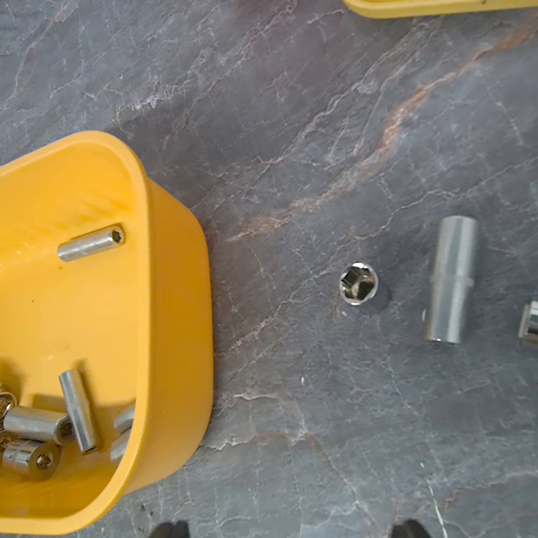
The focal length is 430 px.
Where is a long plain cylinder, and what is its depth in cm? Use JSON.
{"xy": [77, 400], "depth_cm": 24.7}
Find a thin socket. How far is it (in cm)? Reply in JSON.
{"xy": [454, 260], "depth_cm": 16.9}
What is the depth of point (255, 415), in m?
0.211
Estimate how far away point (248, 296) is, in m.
0.224
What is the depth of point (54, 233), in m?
0.274
